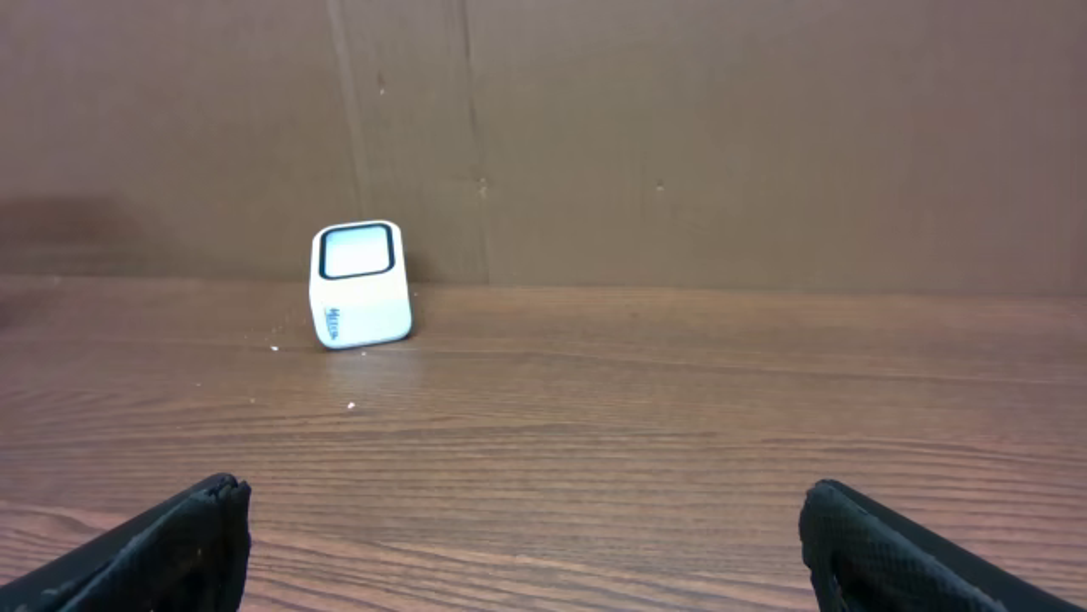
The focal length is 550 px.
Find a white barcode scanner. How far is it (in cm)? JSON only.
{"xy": [360, 305], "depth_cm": 51.1}
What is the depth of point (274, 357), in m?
0.52
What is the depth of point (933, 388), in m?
0.43
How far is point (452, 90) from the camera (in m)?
0.57
